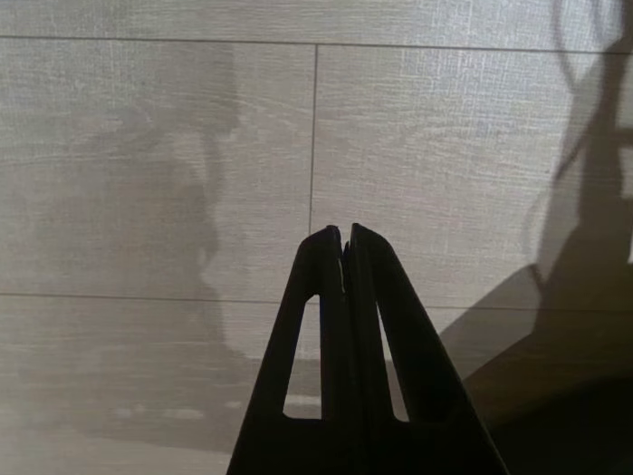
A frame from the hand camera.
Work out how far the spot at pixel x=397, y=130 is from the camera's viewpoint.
Its depth is about 42.1cm.
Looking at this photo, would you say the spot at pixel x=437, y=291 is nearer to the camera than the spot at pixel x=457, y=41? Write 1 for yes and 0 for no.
0
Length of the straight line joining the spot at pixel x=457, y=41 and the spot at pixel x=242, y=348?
Just about 28.2cm.
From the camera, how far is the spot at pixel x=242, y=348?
Roughly 48.5cm.
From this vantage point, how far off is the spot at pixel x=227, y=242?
Somewhere near 45.0cm.
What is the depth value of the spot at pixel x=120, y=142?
Depth: 42.1cm.
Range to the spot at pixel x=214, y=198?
Estimated at 43.7cm.
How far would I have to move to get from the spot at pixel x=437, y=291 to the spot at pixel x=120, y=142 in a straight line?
Just about 26.3cm.
